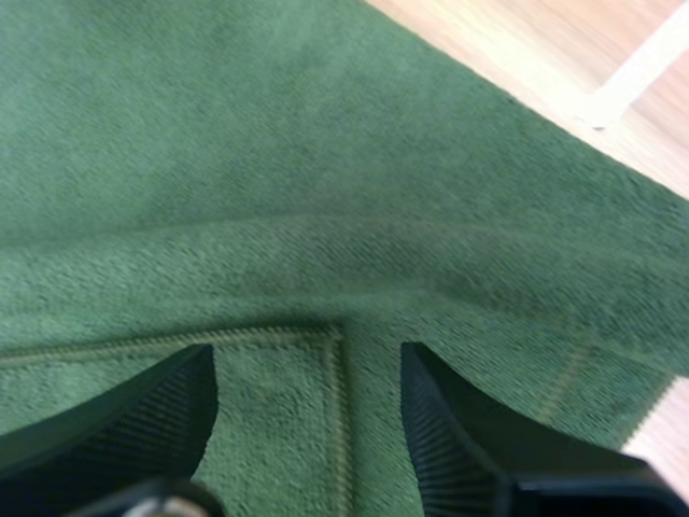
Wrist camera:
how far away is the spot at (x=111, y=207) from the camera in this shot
It's 0.163 metres away.
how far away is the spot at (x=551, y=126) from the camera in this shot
It's 0.151 metres away.
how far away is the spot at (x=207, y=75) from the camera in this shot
It's 0.170 metres away.
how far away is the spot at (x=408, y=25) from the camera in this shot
It's 0.170 metres away.
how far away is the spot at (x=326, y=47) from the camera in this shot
It's 0.169 metres away.
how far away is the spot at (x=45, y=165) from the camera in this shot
It's 0.168 metres away.
